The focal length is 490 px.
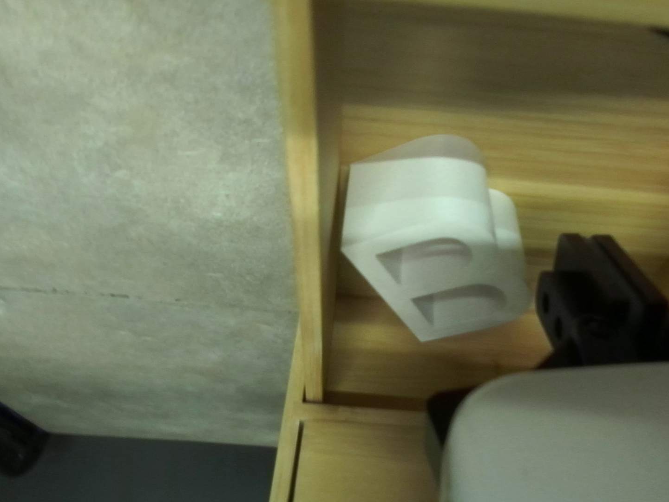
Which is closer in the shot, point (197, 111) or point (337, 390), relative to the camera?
point (197, 111)

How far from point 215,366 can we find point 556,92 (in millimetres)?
306

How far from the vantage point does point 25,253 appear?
0.273 m

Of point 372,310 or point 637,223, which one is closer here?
point 637,223

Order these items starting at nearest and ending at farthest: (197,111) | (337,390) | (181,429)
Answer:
(197,111) < (337,390) < (181,429)

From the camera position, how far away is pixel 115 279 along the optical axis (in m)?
0.286

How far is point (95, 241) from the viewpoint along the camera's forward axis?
0.258m

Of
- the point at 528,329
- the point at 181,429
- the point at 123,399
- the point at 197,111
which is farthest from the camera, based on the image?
the point at 181,429

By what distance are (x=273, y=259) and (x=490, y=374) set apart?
118mm

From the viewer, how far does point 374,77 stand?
0.153m

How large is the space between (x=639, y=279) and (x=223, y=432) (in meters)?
0.471

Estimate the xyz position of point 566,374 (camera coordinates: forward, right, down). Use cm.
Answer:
(7.7, 3.7, 2.0)

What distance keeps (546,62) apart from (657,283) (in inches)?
4.89

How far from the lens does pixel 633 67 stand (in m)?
0.139

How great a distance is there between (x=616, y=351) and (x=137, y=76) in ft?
0.548

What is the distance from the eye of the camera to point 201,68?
0.556 ft

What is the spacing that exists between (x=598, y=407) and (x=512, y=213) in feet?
0.391

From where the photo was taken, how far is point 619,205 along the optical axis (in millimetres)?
181

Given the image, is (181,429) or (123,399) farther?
(181,429)

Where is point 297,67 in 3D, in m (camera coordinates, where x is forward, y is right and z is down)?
(0.082, -0.006, -0.030)

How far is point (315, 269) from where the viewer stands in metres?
0.126

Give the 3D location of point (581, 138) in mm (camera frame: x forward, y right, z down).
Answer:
(161, 83, -38)

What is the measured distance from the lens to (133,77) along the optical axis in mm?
176
